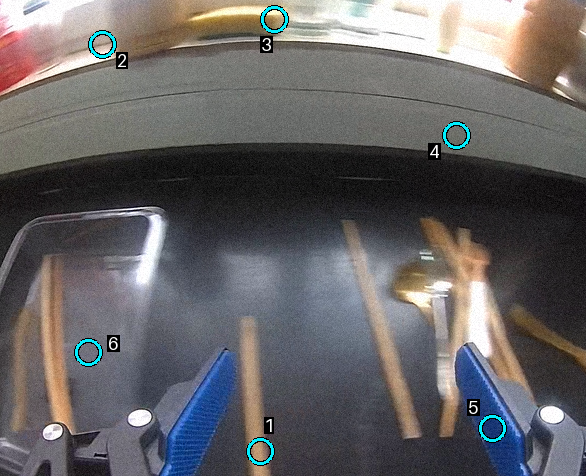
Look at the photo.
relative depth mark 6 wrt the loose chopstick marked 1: 4.5 centimeters
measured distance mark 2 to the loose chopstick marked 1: 52.5 centimeters
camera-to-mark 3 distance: 31.2 centimeters
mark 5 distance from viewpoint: 6.9 centimeters
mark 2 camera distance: 36.2 centimeters
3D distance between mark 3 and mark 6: 38.6 centimeters
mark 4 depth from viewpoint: 40.0 centimeters
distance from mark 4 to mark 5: 41.7 centimeters
